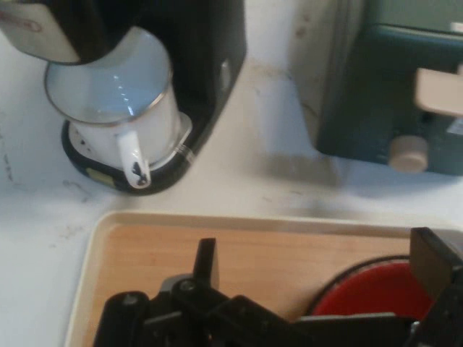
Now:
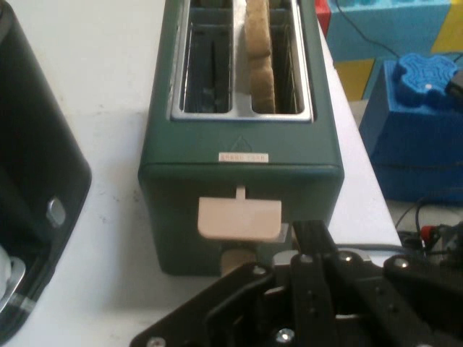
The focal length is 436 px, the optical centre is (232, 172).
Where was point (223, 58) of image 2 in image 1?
out of view
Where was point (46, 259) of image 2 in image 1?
[209, 119]
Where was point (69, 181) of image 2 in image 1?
[235, 46]
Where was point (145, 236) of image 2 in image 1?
[297, 114]
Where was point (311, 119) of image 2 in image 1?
out of view
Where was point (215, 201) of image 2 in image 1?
[436, 74]
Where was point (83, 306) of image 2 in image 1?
[238, 168]
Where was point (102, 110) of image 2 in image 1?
out of view
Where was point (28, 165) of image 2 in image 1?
[219, 18]
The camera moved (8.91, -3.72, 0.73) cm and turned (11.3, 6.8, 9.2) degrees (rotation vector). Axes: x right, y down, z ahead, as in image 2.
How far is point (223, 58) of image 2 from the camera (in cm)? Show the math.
In image 1: out of view, so can't triangulate
Depth by eye ≈ 40.5 cm
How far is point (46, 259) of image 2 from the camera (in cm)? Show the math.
In image 1: (209, 119)
Lens distortion: small
Without the rotation = (209, 119) rotated by (-11.3, -6.8, -9.2) degrees = (155, 214)
Parallax in x = 155 - 46 = 109 px
Pixels from centre = 155 - 232 = -77 px
Depth = (focal length * move right - pixels from centre * move ahead) / parallax = (436 * 8.91 - (-77) * 0.73) / 109 = (3884.76 - (-56.21)) / 109 = 3940.97 / 109 = 36.2 cm
